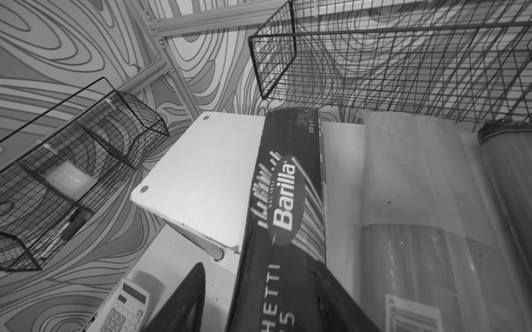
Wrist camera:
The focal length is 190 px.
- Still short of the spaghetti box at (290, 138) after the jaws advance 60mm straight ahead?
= yes
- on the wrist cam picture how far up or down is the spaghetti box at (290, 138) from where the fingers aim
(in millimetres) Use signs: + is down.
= -20
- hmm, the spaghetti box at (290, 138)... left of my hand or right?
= right
